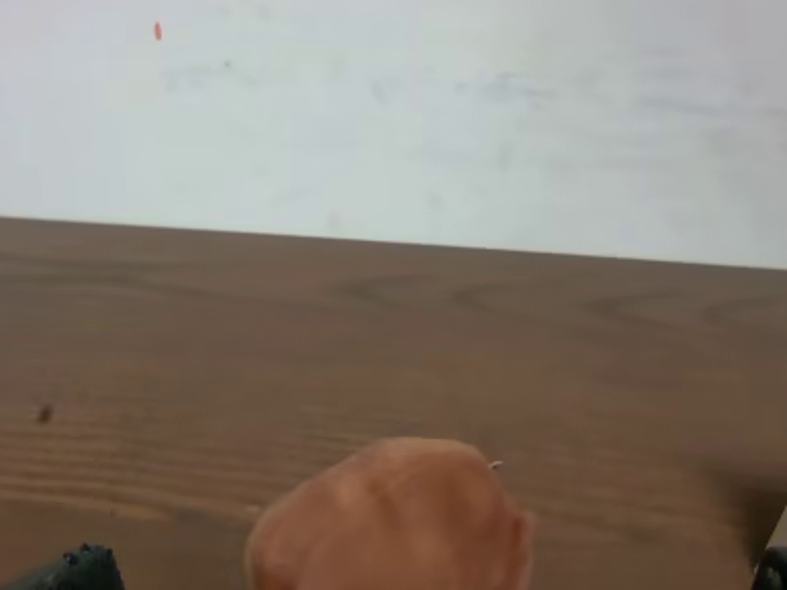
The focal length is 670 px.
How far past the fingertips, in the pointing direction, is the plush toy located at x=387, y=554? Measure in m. Around 0.092m to go.
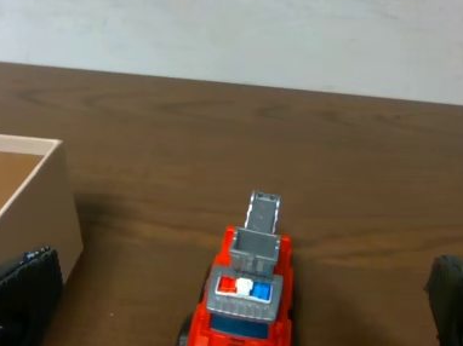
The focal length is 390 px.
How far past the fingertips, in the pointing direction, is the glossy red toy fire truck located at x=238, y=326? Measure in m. Around 0.078m to go.
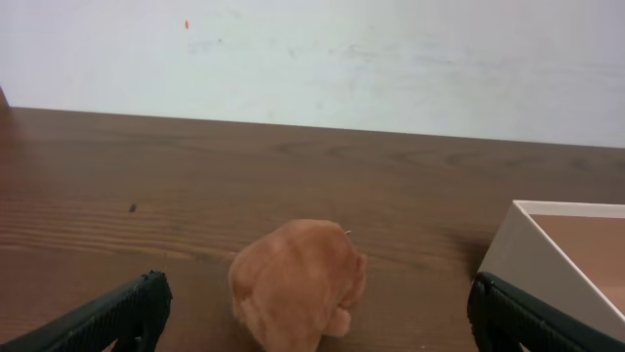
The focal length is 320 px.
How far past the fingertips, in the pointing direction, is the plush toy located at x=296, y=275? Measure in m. Around 0.092m to go.
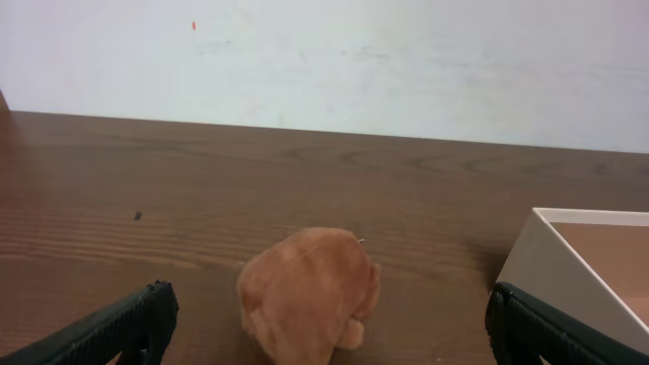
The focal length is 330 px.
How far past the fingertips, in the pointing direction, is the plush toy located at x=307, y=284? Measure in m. Around 0.092m to go.
